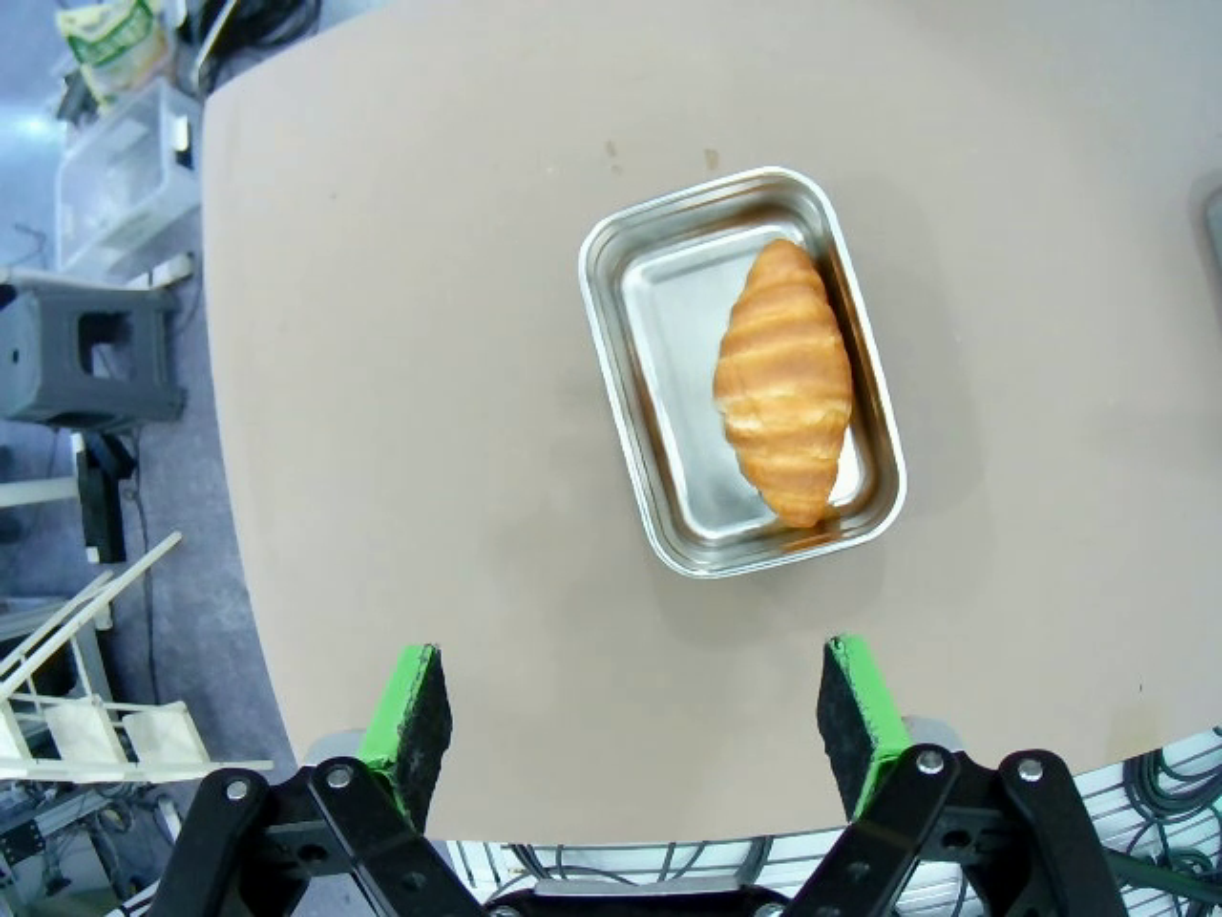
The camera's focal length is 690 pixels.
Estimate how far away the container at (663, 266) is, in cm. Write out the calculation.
True size: about 19.0 cm
Edge pixels: (693, 188), (792, 560)
Apparent size = sqrt((792 - 693)^2 + (560 - 188)^2) = 385 px
Distance from the camera = focal length * true size / apparent size = 690 * 19.0 / 385 = 34.1 cm
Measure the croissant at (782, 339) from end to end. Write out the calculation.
True size: about 14.6 cm
Edge pixels: (782, 241), (782, 522)
Apparent size = 522 - 241 = 281 px
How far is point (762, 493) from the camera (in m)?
0.351
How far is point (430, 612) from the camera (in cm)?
42.8
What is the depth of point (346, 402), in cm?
43.0
